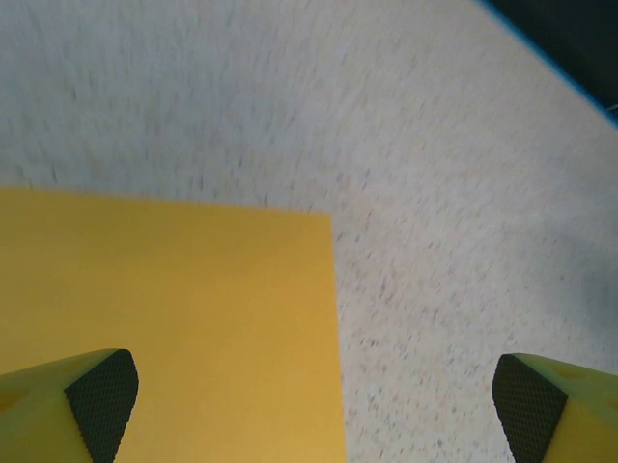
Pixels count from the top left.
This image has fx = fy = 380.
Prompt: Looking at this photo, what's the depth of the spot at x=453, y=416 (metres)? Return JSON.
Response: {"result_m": 0.278}

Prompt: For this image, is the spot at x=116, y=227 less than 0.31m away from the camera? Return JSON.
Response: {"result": true}

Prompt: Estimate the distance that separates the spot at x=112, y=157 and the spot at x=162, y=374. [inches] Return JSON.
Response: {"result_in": 4.4}

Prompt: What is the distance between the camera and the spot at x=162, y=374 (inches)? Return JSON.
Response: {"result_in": 7.2}

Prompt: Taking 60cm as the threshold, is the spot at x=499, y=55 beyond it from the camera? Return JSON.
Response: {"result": false}

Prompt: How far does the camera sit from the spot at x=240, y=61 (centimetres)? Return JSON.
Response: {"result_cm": 24.1}

